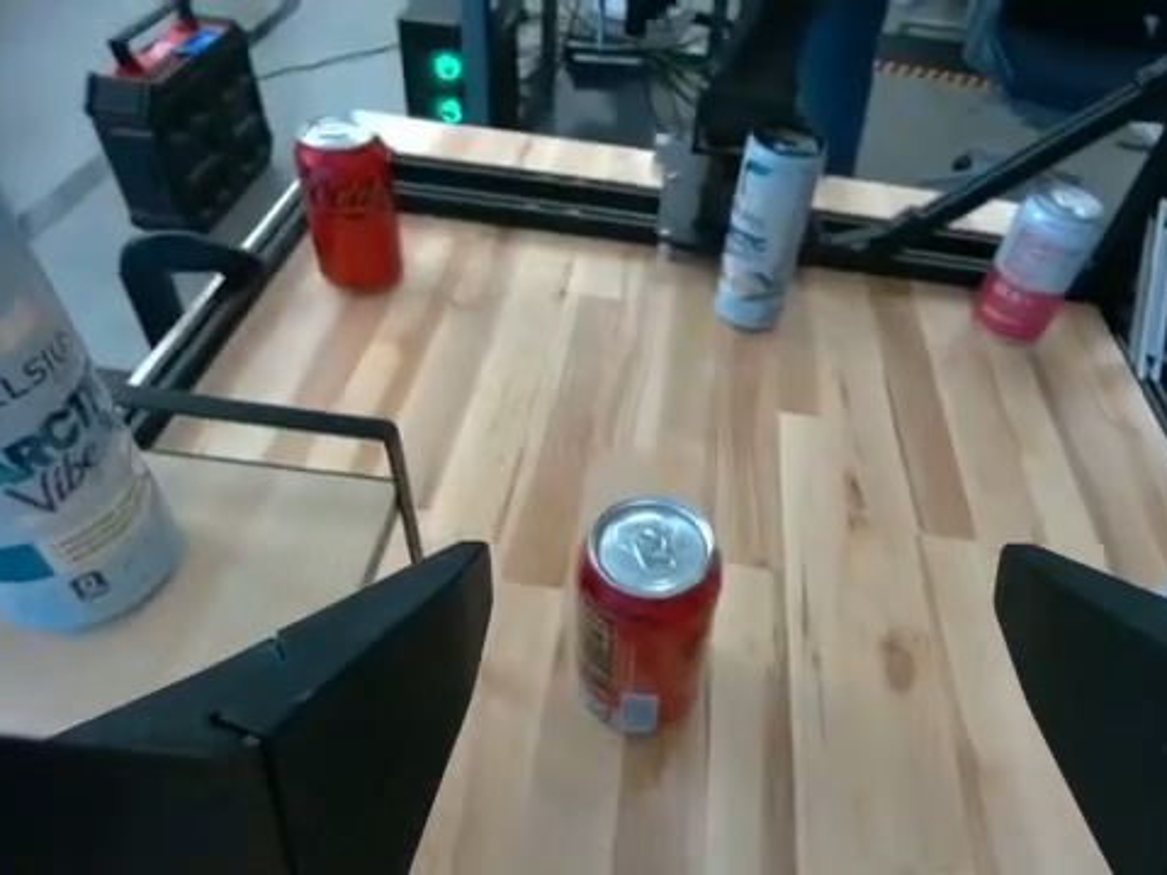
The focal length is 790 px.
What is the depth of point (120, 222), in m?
2.09
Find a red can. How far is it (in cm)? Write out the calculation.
Location: (344, 154)
Opposite edges: (337, 118), (359, 289)
Size in the image = √((359 - 337)² + (289 - 118)²) = 172 px
Actual size ≈ 12.6 cm
Depth = focal length · actual size / size in the image = 790 · 12.6 / 172 = 57.9 cm
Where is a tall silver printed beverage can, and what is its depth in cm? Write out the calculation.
Location: (781, 161)
Opposite edges: (741, 325), (791, 128)
Size in the image = √((791 - 741)² + (325 - 128)²) = 203 px
Actual size ≈ 15.5 cm
Depth = focal length · actual size / size in the image = 790 · 15.5 / 203 = 60.3 cm
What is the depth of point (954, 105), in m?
3.08
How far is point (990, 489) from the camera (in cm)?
56.1
